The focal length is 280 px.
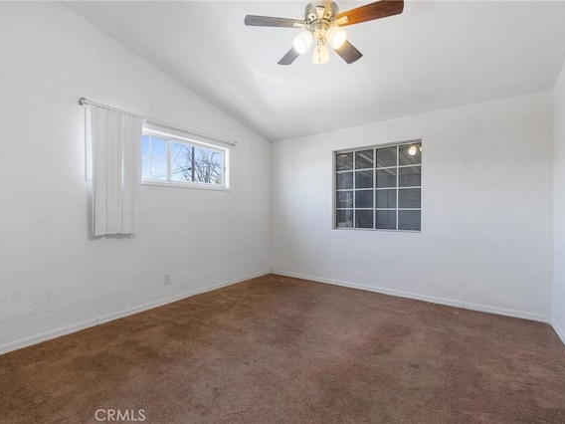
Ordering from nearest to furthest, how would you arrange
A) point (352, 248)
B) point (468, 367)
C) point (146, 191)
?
point (468, 367)
point (146, 191)
point (352, 248)

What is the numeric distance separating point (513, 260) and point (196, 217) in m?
3.74

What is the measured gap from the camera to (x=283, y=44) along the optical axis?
9.12ft

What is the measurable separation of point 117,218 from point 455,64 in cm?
362

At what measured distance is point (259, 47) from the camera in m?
2.86

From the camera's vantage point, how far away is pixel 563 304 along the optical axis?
2.58 metres

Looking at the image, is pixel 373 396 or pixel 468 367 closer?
pixel 373 396

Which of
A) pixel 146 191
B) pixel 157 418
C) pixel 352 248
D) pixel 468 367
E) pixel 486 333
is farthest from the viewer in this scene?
pixel 352 248

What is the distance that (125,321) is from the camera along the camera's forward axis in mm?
2882

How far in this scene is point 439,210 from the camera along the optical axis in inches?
139

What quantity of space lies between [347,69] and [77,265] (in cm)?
332

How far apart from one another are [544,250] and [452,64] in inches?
82.2

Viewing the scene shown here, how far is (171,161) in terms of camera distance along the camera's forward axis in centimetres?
362

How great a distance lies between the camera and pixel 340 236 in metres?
4.34

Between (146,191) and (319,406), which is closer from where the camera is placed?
(319,406)

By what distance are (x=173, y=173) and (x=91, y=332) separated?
76.9 inches

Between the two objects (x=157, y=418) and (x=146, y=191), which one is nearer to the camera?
(x=157, y=418)

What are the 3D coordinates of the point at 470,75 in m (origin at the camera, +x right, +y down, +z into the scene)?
(1.83, -1.34, 2.84)

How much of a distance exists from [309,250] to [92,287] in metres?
3.00

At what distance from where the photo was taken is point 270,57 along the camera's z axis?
9.75 ft

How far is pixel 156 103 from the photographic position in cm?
334

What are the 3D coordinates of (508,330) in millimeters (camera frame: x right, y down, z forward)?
(2130, 1123, 2738)

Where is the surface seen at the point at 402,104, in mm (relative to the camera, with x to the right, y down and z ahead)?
(1438, -1299, 3463)
